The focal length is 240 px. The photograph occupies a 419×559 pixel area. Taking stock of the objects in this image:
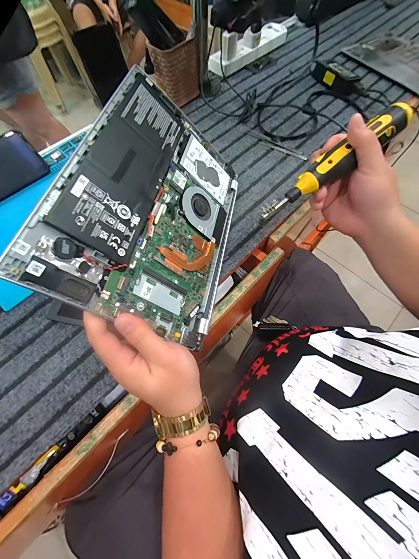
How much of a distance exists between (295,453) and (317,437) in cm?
3.0

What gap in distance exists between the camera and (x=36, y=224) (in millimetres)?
206

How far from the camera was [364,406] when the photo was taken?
10.17 inches

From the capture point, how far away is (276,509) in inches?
8.88

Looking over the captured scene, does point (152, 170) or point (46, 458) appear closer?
point (152, 170)

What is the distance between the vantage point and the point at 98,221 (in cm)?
24.2

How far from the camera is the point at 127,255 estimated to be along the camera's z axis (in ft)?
0.86

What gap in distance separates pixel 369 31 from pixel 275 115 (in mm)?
522

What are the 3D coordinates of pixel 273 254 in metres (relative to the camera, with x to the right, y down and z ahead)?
(0.104, -0.042, 0.387)

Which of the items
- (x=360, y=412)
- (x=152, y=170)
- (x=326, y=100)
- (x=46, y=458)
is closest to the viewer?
(x=360, y=412)

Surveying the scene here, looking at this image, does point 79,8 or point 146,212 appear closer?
point 146,212

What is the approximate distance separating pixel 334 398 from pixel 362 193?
242 mm

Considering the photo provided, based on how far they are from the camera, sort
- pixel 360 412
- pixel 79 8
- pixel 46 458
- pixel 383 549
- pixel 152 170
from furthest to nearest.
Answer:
1. pixel 79 8
2. pixel 46 458
3. pixel 152 170
4. pixel 360 412
5. pixel 383 549

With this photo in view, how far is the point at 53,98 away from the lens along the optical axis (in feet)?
5.16

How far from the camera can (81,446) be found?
11.08 inches

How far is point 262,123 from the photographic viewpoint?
0.51 meters

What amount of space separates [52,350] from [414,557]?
1.268ft

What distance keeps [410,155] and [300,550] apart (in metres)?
1.90

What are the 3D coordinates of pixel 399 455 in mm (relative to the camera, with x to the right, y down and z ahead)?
(164, 151, 209)

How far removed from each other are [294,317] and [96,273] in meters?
0.42

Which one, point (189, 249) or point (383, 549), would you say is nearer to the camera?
point (383, 549)

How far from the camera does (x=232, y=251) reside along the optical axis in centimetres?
38.7

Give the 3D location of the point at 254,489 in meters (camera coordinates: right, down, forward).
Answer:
(0.047, 0.219, 0.255)
